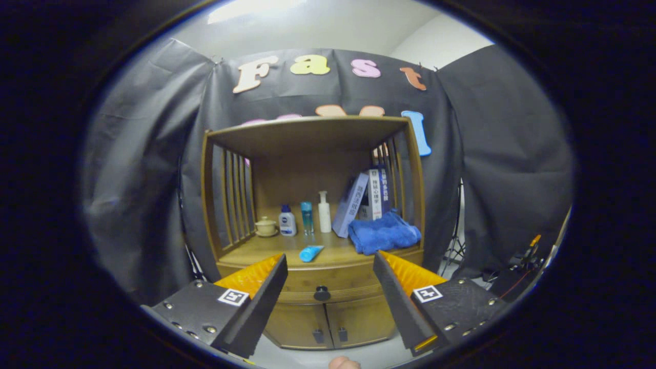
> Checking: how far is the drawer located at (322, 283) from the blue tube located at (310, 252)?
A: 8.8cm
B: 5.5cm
A
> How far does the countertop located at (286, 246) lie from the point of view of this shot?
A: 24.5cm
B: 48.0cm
B
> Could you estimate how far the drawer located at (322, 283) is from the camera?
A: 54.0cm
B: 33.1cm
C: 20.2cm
B
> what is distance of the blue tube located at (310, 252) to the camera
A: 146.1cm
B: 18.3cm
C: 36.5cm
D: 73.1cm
C
